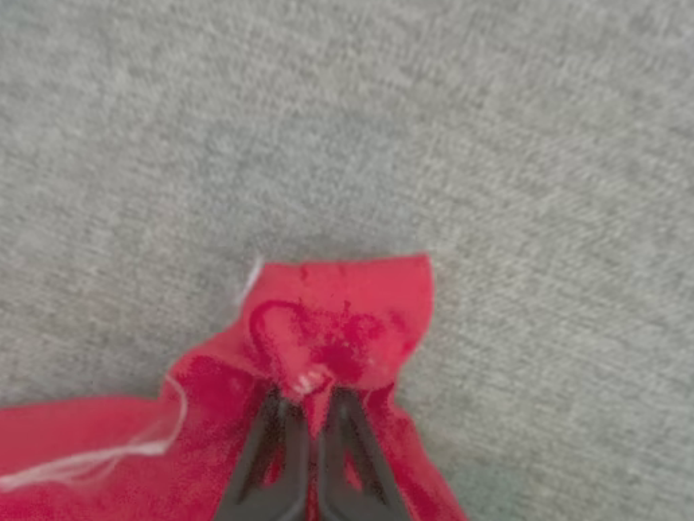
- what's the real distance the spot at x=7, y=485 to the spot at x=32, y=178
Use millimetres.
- Looks like 49 millimeters.
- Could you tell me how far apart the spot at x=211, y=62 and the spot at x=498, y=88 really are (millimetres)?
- About 43 millimeters, straight-line.
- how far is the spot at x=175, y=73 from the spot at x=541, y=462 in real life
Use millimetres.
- ~82 millimeters
